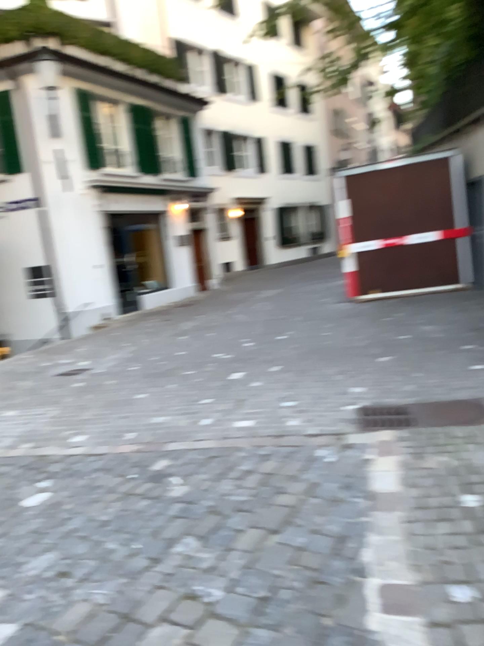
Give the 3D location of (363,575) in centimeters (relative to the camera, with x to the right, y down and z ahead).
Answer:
(50, 106, 217)

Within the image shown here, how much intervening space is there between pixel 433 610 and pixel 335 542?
559 millimetres

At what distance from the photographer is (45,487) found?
345cm

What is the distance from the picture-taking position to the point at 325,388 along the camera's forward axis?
4766 millimetres

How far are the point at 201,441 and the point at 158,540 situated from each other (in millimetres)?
1335

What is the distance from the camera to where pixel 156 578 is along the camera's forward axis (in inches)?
90.5

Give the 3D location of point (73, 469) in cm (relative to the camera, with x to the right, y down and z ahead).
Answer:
(-116, 106, 369)

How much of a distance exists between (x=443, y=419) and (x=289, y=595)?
212cm

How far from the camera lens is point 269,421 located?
4.17m

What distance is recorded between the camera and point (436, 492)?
2756 millimetres

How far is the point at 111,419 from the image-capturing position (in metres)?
4.70

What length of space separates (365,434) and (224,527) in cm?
141

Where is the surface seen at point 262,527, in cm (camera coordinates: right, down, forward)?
(10, 104, 262)

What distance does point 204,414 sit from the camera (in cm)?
455

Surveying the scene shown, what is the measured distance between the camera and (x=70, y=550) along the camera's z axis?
2623mm

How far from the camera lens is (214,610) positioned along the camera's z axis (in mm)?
2059
